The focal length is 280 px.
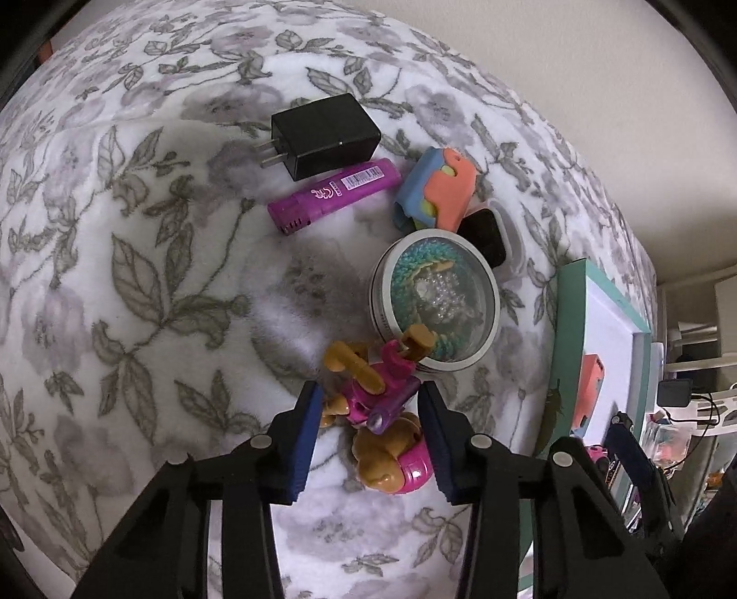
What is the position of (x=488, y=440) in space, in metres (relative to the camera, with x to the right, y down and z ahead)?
(0.037, 0.038, 0.075)

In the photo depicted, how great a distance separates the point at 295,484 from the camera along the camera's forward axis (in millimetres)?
67

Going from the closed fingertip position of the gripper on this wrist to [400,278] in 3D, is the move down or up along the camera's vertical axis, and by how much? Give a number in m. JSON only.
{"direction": "up", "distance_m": 0.052}

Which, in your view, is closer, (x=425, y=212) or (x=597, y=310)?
(x=425, y=212)

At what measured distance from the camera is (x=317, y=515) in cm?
12.4

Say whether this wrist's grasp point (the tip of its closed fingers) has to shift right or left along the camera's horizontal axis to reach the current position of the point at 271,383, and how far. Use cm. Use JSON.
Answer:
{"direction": "left", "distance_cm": 4.6}

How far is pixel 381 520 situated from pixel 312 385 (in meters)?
0.100

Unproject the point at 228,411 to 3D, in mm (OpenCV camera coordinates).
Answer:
(-67, 46, 119)

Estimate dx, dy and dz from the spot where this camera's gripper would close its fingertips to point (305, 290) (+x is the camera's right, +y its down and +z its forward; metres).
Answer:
(-0.031, -0.048, 0.009)

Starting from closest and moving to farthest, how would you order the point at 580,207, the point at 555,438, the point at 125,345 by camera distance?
the point at 125,345, the point at 555,438, the point at 580,207

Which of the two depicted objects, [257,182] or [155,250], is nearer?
[155,250]

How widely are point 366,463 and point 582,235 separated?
312 millimetres

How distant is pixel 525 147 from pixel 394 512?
1.115 feet

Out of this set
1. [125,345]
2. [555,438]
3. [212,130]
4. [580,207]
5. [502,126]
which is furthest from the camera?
[580,207]

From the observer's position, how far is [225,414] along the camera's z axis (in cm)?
11.9

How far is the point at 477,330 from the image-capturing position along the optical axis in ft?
0.446

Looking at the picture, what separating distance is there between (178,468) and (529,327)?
219mm

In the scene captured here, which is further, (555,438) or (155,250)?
(555,438)

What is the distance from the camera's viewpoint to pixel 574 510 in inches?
1.73

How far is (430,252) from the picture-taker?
0.431 ft

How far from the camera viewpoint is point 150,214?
4.54 inches

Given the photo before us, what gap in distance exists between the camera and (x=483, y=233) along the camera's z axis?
0.511 feet

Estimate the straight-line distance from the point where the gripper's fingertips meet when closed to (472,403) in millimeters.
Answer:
75

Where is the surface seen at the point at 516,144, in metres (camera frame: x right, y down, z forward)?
(0.152, -0.175, 0.219)

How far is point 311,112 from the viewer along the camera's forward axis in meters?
0.125

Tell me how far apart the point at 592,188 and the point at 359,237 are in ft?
1.233

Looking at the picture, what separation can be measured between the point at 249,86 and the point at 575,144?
428 mm
